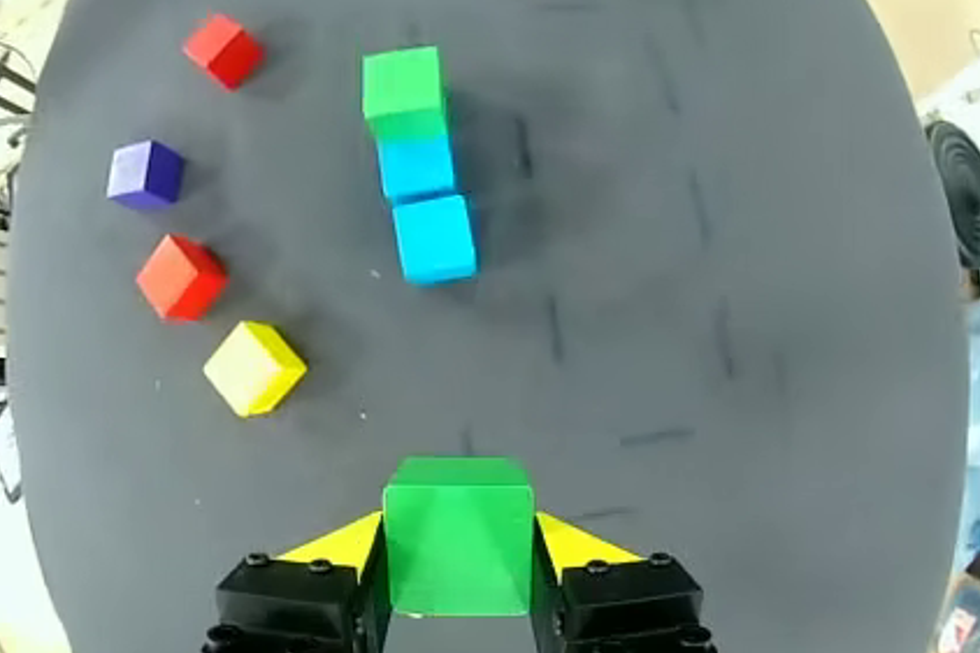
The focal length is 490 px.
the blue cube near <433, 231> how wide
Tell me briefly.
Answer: It measures about 30 millimetres.
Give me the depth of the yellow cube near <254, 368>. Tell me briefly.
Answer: The yellow cube near <254, 368> sits about 195 millimetres away.
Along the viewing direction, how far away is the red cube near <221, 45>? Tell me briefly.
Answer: Maybe 204 millimetres.
